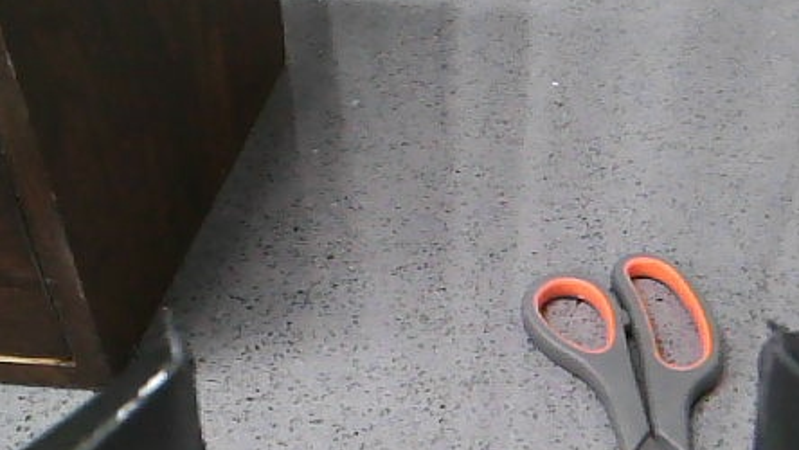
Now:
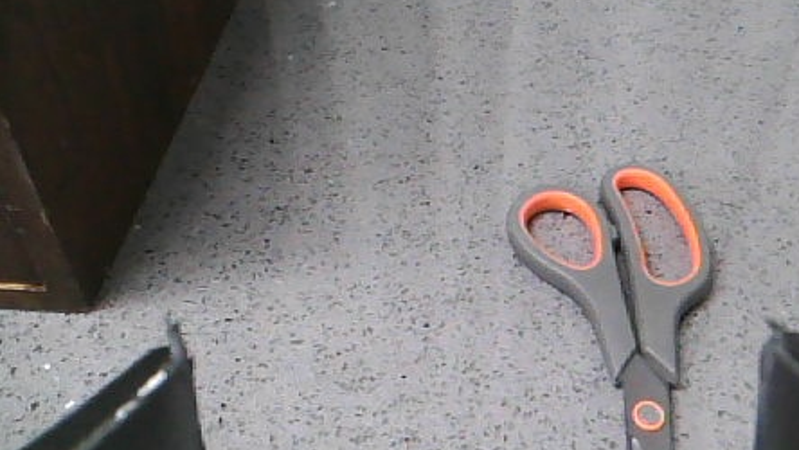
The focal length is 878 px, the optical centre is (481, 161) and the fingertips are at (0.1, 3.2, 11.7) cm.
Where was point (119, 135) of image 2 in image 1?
[153, 218]
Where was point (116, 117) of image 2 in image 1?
[151, 201]
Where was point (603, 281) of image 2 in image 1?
[615, 365]
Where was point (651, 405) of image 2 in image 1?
out of view
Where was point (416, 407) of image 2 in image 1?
out of view
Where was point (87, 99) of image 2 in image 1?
[126, 181]
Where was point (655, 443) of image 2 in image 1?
out of view
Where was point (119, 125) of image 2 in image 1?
[154, 208]
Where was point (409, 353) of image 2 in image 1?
[425, 434]
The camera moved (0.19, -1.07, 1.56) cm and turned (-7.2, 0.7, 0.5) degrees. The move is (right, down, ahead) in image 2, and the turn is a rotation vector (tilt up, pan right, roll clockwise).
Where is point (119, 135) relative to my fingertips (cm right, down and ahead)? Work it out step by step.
Match in image 1: (153, 218)
Lens distortion: small
Without the rotation = (153, 218) rotated by (7.2, -0.7, -0.5) degrees = (141, 110)
Parallax in y = 110 - 135 = -25 px
Pixels from centre = 110 - 161 = -51 px
Depth = (focal length · move down - pixels from centre · move ahead) / parallax = (878 · (-1.07) - (-51) · 1.56) / (-25) = (-939.46 - (-79.56)) / (-25) = -859.9 / (-25) = 34.4 cm
Right of the camera = (x - centre x) · depth / focal length = (119 - 481) · 34.4 / 878 = -14.2 cm
Down from the camera = (y - centre y) · depth / focal length = (135 - 161) · 34.4 / 878 = -1.0 cm
From the fingertips = (right, down, depth) - fingertips = (-14.2, -1.0, 34.4) - (0.1, 3.2, 11.7) = (-14.3, -4.2, 22.7) cm
Would closing now pinch that exact spot? no
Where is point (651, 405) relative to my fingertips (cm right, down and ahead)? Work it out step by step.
Match in image 1: out of view, so can't triangulate
Depth by eye ≈ 29.3 cm
Right of the camera = (x - centre x) · depth / focal length = (651 - 481) · 29.3 / 878 = 5.7 cm
Down from the camera = (y - centre y) · depth / focal length = (405 - 161) · 29.3 / 878 = 8.1 cm
From the fingertips = (right, down, depth) - fingertips = (5.7, 8.1, 29.3) - (0.1, 3.2, 11.7) = (5.6, 4.9, 17.6) cm
Would closing now pinch that exact spot? no
